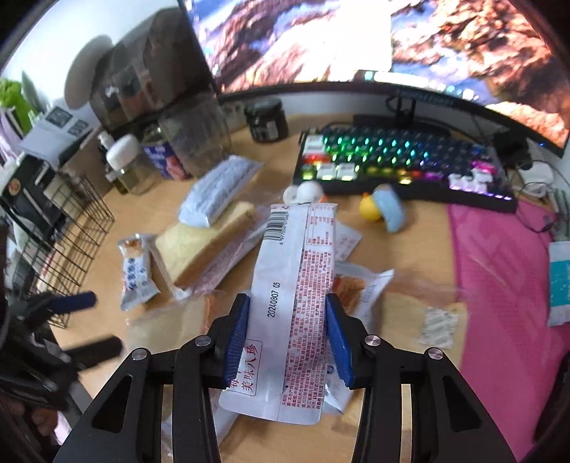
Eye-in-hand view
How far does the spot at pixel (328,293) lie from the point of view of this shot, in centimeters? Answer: Roughly 11.8 centimeters.
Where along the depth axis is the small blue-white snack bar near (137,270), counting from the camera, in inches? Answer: Roughly 8.4 inches.
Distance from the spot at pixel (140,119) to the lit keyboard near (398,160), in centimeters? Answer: Roughly 46.1 centimeters.
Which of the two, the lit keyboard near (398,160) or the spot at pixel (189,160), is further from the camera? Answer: The spot at pixel (189,160).
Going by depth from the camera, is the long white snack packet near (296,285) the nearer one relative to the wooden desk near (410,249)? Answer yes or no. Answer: Yes.
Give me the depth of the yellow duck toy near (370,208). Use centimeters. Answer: Roughly 20.6 centimeters.
